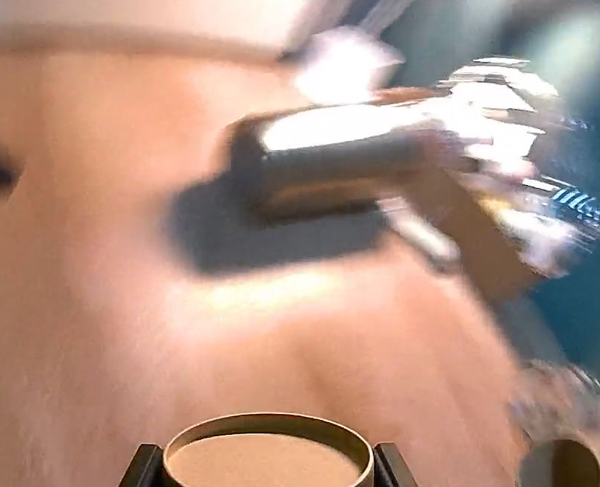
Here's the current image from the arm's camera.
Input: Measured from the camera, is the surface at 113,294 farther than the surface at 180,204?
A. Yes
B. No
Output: B
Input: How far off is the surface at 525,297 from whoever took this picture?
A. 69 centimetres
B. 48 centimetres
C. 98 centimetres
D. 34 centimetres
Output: B
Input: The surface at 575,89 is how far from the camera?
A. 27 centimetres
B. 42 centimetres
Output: B
